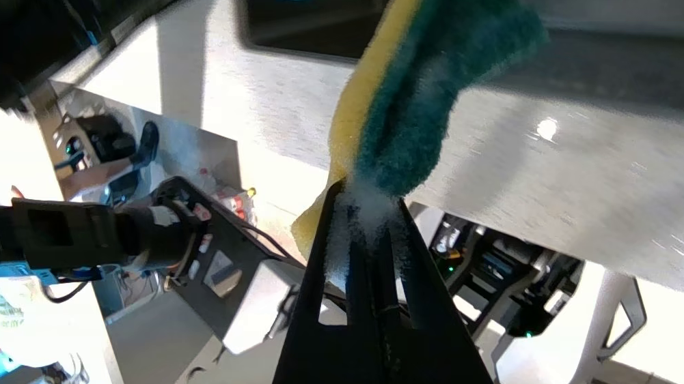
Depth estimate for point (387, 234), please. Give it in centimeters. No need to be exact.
10 centimeters
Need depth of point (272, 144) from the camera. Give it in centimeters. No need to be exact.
45 centimeters
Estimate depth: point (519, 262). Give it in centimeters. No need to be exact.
105 centimeters
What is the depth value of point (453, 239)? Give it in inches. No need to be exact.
44 inches
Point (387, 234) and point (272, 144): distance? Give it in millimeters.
363 millimeters
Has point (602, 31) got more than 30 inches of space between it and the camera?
No
